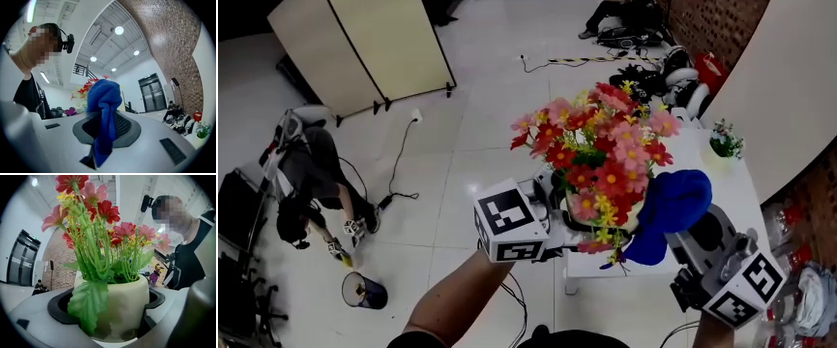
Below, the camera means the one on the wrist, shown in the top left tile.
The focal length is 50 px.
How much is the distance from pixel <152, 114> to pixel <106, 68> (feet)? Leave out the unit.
22.5
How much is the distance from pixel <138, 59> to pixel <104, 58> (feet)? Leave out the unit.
12.4
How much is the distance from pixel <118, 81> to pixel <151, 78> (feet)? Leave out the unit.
12.2
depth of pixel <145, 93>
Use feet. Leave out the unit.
13.4
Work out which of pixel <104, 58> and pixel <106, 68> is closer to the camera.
pixel <104, 58>
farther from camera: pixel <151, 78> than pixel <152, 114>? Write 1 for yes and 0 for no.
1
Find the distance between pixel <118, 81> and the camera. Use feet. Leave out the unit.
21.3
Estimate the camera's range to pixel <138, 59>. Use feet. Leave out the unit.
15.8
